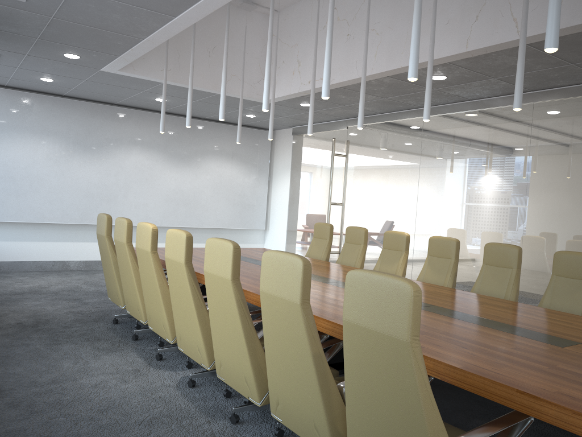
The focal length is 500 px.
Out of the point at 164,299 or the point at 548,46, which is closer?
the point at 548,46

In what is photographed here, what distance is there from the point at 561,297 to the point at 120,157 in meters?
8.67

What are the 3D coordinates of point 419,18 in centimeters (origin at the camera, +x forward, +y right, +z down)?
(357, 91, -142)

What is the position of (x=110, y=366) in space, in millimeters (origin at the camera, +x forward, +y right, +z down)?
(4866, -1742, 1430)

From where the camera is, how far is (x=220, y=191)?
1197cm

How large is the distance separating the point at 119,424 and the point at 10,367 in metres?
1.67

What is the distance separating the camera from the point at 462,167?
8111 millimetres

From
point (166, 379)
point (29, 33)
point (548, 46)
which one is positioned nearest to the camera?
point (548, 46)

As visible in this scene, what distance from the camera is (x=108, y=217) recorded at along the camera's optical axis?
6.05 meters

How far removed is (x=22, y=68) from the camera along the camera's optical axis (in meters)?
7.88

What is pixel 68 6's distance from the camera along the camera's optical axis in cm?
505

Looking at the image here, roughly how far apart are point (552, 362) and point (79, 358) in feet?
14.0

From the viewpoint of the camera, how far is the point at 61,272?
10.1 m

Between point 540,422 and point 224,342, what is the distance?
2746 millimetres

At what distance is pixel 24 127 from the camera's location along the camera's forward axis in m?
9.55

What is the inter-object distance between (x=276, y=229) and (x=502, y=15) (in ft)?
26.7

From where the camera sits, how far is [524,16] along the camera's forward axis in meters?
4.33

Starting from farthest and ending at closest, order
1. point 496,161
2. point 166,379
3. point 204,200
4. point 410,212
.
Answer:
point 204,200 > point 410,212 > point 496,161 > point 166,379

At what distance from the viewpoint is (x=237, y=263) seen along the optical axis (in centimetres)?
345

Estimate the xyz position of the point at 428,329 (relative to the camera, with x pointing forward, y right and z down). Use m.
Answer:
(3.46, 0.94, 0.76)

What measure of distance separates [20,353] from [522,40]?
5.57 meters

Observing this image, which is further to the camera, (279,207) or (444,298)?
(279,207)

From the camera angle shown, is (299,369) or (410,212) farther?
(410,212)
